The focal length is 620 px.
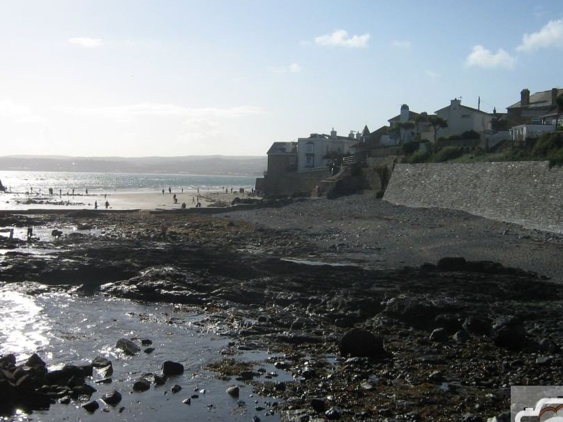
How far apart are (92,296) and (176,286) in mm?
2614

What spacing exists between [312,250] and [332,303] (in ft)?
35.7

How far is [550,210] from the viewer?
99.5 feet

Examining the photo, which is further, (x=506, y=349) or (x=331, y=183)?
(x=331, y=183)

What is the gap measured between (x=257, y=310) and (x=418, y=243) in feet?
45.2

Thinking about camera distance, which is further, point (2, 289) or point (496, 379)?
point (2, 289)

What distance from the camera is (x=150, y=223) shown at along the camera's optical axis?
41823 mm

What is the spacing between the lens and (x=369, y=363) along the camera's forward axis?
40.1ft

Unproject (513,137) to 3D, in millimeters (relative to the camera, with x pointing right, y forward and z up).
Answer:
(18237, 49040, 5753)

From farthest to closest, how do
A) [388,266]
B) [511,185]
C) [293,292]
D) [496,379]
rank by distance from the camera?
[511,185]
[388,266]
[293,292]
[496,379]

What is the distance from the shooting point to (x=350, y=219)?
40290 mm

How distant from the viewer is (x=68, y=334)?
1454 centimetres

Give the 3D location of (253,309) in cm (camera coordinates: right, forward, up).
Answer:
(-78, 1707, -273)

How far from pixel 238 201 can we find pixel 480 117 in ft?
84.4

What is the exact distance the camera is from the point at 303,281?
19792 millimetres

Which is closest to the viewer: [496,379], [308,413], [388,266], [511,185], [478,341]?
[308,413]

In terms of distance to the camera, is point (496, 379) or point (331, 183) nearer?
point (496, 379)

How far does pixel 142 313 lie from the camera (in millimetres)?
16768

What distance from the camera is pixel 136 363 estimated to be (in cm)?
1243

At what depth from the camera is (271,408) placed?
10046mm

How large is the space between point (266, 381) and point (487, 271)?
12542 millimetres

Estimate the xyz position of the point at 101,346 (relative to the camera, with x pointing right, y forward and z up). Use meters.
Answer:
(-4.00, 13.56, -3.01)

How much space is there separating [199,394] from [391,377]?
11.5ft
